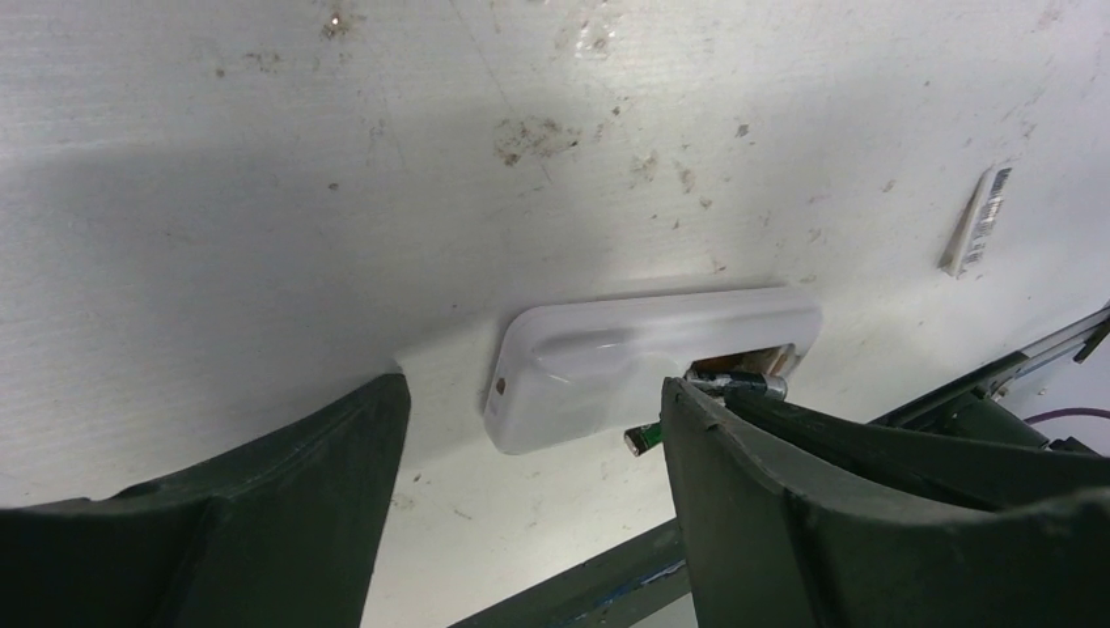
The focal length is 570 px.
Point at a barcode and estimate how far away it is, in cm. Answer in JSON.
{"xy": [975, 221], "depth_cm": 26.1}
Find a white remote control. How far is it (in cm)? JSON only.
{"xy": [614, 373], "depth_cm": 16.3}
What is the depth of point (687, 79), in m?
0.137
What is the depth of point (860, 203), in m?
0.212
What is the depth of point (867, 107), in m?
0.179
